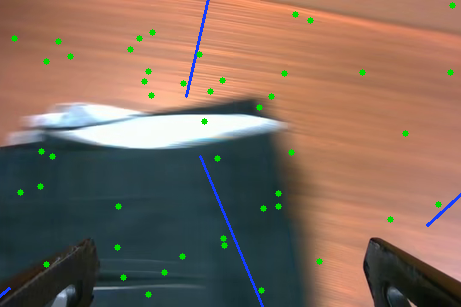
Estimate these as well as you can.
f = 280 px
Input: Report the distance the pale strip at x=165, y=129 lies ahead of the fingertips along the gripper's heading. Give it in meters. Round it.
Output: 0.23 meters
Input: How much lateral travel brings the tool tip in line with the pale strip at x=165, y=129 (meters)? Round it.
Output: 0.08 meters left
